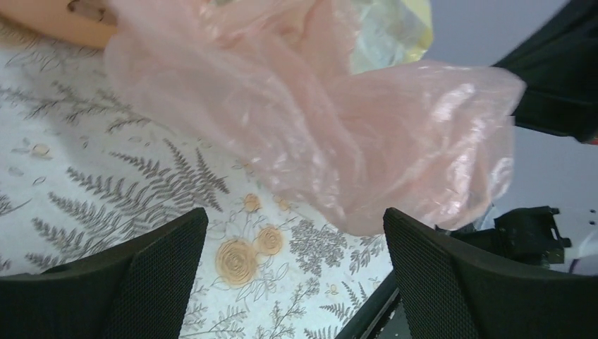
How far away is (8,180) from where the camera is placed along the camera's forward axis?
18.0cm

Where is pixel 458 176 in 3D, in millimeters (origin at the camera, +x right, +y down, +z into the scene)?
(91, 2, 174)

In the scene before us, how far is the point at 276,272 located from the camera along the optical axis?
280 millimetres

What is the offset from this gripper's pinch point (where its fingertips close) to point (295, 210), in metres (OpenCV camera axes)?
(-0.004, 0.021, 0.174)

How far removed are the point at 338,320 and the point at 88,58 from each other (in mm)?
325

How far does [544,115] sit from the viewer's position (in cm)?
19.9

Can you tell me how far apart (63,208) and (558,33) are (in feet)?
1.059

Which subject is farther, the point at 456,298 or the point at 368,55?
the point at 368,55

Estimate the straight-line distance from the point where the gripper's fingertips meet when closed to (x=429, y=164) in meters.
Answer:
0.084

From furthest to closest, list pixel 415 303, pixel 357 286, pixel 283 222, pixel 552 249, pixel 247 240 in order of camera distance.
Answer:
1. pixel 552 249
2. pixel 357 286
3. pixel 283 222
4. pixel 247 240
5. pixel 415 303

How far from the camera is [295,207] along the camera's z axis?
0.324m

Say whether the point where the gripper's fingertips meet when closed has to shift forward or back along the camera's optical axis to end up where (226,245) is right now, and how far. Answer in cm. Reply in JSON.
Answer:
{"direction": "forward", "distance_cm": 10.8}

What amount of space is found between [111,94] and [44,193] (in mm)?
90

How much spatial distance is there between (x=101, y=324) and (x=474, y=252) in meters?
0.102

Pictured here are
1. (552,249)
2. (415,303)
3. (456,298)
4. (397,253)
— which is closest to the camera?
(456,298)

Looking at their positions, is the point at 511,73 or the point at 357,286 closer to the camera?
the point at 511,73

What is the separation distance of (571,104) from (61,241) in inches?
13.04

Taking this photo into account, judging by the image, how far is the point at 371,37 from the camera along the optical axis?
0.483m

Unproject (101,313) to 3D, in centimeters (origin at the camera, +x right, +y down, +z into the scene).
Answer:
(-4.7, 3.3, 7.1)

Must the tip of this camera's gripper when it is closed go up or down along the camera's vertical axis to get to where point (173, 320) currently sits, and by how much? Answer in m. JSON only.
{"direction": "down", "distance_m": 0.036}

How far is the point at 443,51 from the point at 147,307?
840 mm

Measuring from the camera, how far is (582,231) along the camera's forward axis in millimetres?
401

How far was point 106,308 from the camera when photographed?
73 mm

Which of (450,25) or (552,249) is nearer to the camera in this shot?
(552,249)

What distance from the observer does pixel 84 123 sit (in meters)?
0.219

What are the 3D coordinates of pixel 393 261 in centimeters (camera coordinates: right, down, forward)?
(4.2, 4.0, 13.7)

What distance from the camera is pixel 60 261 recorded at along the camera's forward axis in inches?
7.20
